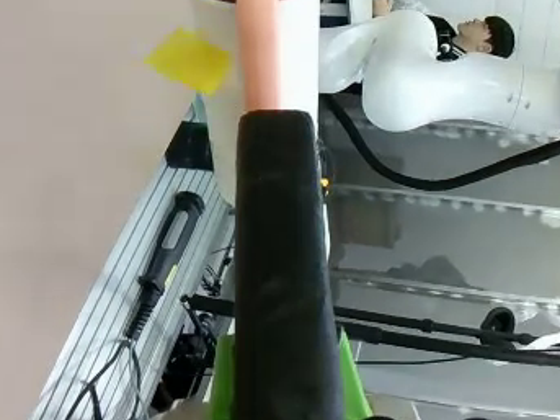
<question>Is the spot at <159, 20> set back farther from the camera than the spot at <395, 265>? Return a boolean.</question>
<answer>false</answer>
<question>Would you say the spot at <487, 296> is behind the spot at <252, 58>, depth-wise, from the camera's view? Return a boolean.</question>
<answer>true</answer>
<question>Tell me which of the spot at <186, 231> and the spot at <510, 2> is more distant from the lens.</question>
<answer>the spot at <510, 2></answer>
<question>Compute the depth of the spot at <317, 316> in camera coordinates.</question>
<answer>approximately 111 millimeters</answer>
